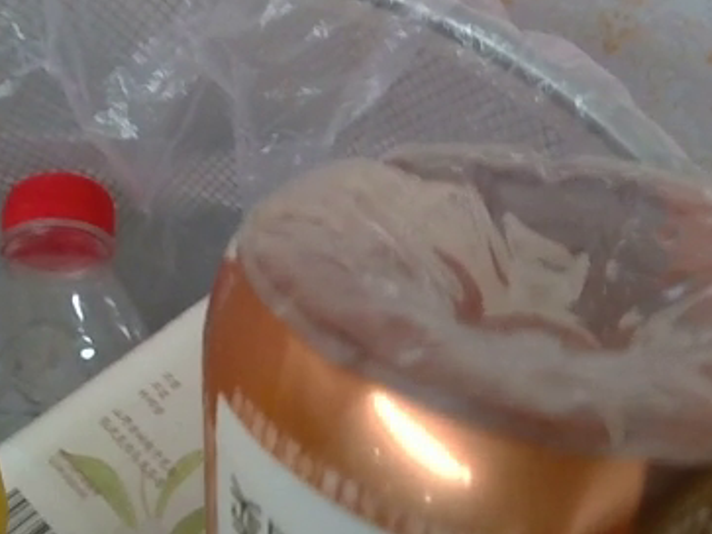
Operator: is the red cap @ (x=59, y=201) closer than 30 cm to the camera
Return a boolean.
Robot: true
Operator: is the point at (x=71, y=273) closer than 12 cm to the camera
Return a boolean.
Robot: false
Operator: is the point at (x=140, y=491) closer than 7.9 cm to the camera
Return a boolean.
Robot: false
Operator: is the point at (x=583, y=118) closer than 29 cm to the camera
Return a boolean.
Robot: true
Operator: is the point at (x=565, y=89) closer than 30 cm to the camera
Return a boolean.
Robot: true
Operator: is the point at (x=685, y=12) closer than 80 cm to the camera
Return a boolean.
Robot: true
